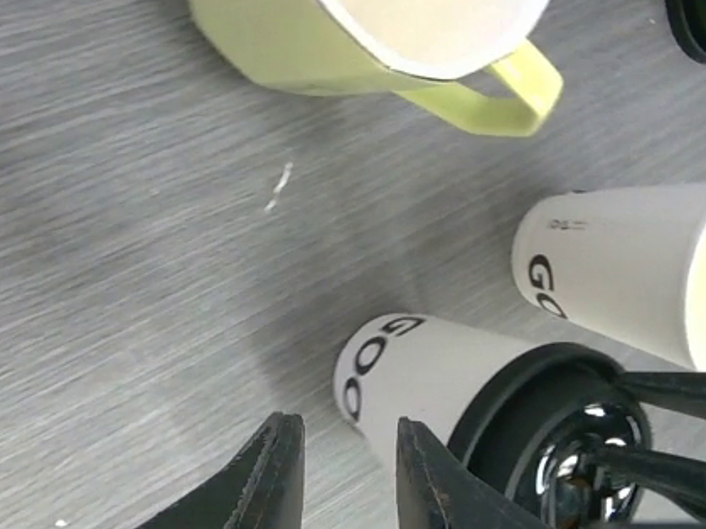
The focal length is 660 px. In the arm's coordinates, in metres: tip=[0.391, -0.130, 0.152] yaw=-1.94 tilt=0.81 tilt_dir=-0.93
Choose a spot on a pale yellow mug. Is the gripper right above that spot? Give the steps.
Pale yellow mug: at (310, 14)
Going straight down, the gripper lands at: (185, 327)
Error right in the picture ≈ 0.006 m
Error up in the picture ≈ 0.093 m
Picture right, in the arm's axes = (cos(yaw), sin(yaw)) = (cos(-1.94), sin(-1.94)) = (-0.361, -0.933)
Picture up, in the arm's axes = (-sin(yaw), cos(yaw)) = (0.933, -0.361)
Move = error right · picture right + error up · picture up = 0.006 · (-0.361, -0.933) + 0.093 · (0.933, -0.361) = (0.085, -0.039) m
Target = tip + move = (0.391, -0.130) + (0.085, -0.039) = (0.476, -0.169) m
Distance to move = √(0.085² + (-0.039)²) = 0.094 m
Lined up (within 0.02 m)? 0.094 ≥ 0.02, so no
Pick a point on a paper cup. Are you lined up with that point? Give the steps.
Paper cup: at (688, 273)
Going straight down, the gripper lands at: (185, 327)
Error right in the picture ≈ 0.157 m
Error up in the picture ≈ 0.024 m
Picture right, in the arm's axes = (cos(yaw), sin(yaw)) = (cos(-1.94), sin(-1.94)) = (-0.361, -0.933)
Picture up, in the arm's axes = (-sin(yaw), cos(yaw)) = (0.933, -0.361)
Move = error right · picture right + error up · picture up = 0.157 · (-0.361, -0.933) + 0.024 · (0.933, -0.361) = (-0.034, -0.155) m
Target = tip + move = (0.391, -0.130) + (-0.034, -0.155) = (0.357, -0.285) m
Distance to move = √((-0.034)² + (-0.155)²) = 0.159 m
Lined up (within 0.02 m)? 0.159 ≥ 0.02, so no
